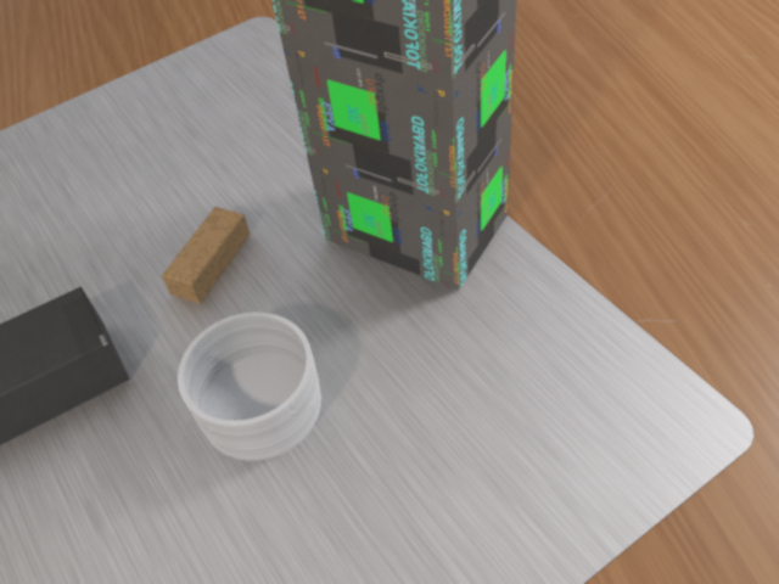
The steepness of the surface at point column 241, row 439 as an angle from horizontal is 89 deg.
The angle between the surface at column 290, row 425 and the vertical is 2 deg.
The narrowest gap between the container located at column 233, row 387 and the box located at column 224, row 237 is 0.045 meters.
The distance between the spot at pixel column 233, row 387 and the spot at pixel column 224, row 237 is 0.089 meters.
